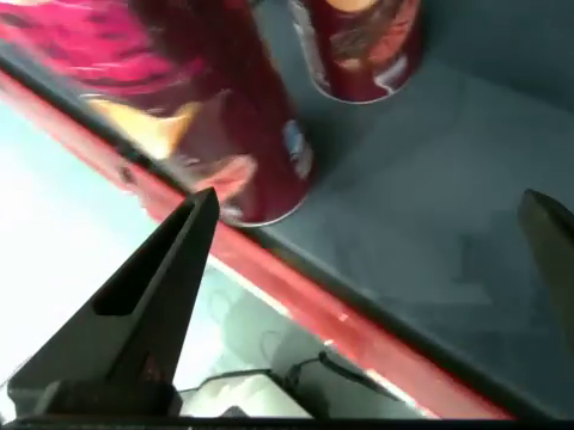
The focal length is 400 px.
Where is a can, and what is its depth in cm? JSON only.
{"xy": [358, 34], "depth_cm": 18.0}
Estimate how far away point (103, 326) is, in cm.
7.3
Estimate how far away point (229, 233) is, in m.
0.214
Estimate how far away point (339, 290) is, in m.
0.191
